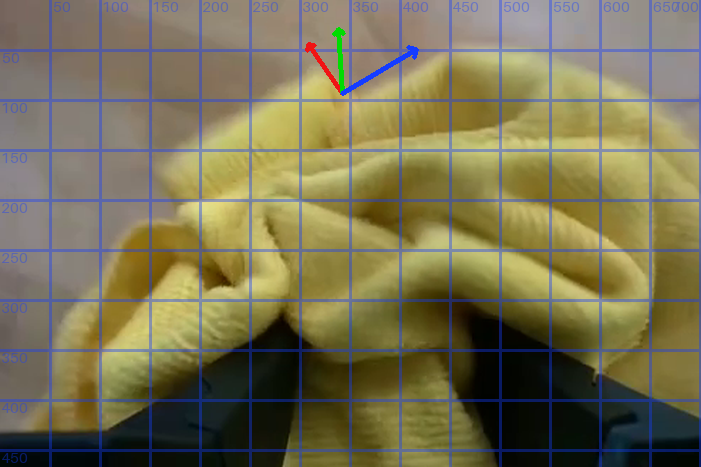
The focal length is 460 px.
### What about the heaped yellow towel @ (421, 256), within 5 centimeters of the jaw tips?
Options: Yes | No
Yes

